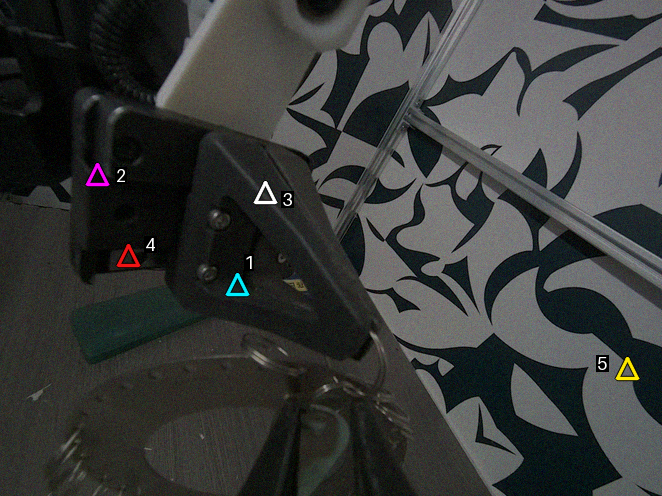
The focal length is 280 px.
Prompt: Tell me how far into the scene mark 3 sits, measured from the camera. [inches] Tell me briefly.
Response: From where the picture was taken, mark 3 is about 4 inches away.

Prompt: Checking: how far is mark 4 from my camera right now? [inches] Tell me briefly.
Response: The range from the camera to mark 4 is 4 inches.

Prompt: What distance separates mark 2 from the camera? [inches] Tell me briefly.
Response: From where the picture was taken, mark 2 is about 3 inches away.

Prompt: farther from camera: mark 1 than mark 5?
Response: no

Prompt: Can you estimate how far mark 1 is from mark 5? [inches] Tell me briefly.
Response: The distance from mark 5 to mark 1 is 22 inches.

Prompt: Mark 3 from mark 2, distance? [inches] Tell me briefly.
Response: Going straight from mark 3 to mark 2 covers 2 inches.

